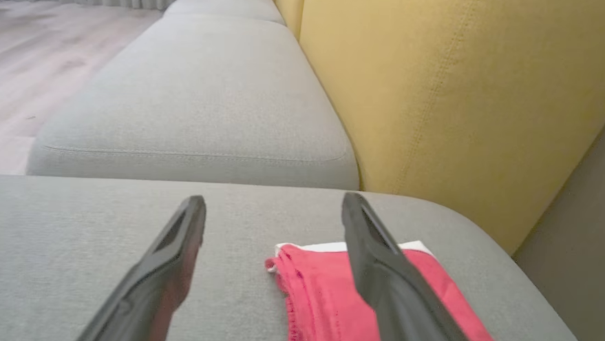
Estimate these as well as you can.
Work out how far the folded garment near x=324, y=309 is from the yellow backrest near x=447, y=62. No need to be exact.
38 centimeters
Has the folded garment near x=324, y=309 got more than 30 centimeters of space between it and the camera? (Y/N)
N
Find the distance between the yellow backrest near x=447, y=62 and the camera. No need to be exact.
46 centimeters
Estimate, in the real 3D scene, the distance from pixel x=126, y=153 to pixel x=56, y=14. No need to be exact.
306 centimeters
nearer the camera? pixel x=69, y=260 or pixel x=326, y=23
pixel x=69, y=260
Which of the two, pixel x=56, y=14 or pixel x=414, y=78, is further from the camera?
pixel x=56, y=14
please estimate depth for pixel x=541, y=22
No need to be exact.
43 centimeters
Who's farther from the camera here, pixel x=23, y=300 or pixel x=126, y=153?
pixel x=126, y=153
